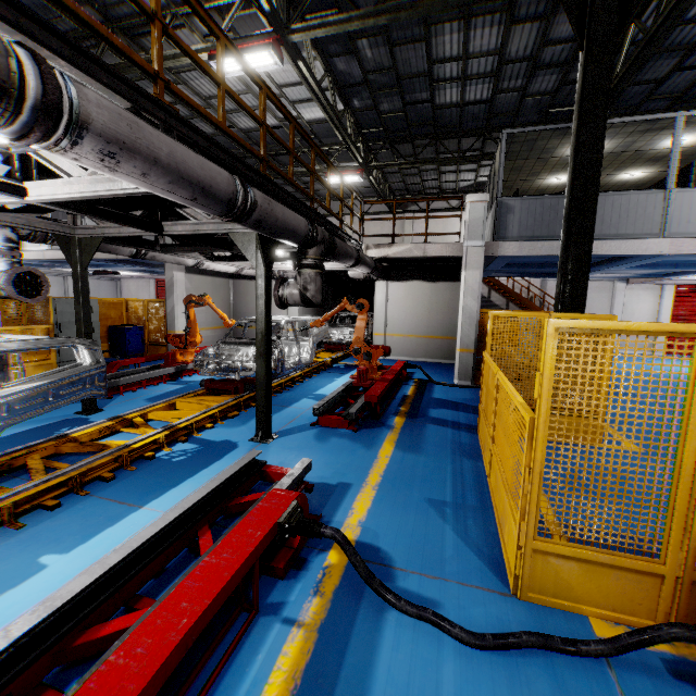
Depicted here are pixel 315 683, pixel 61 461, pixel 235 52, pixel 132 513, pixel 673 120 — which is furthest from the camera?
pixel 673 120

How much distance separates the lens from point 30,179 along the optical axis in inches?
161

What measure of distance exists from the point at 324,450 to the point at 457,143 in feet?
48.4

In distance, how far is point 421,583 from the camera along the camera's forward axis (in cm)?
293

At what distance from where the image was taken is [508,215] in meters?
9.84

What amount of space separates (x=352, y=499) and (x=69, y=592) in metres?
2.66

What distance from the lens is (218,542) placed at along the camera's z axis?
2914mm

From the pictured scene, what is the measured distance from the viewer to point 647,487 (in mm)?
4633

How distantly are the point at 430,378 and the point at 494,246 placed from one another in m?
4.24

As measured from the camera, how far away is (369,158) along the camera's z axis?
50.3ft

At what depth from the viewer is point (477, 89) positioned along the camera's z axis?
36.4ft

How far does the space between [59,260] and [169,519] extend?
56.8 feet

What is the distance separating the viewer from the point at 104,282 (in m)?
27.9

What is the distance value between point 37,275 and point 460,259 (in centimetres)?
1140

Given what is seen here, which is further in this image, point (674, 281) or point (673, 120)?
point (674, 281)

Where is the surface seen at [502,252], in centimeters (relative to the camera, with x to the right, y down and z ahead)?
(443, -272, 995)

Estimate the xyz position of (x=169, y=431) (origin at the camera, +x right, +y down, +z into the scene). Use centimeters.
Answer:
(-284, 132, 553)

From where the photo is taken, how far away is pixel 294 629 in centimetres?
249

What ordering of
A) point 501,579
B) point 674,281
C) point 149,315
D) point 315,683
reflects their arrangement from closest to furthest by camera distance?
1. point 315,683
2. point 501,579
3. point 149,315
4. point 674,281

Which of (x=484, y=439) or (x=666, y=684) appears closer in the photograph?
(x=666, y=684)

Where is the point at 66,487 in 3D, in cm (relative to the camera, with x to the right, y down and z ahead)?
(-329, 164, 408)

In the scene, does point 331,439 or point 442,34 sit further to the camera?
point 442,34

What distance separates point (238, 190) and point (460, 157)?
508 inches
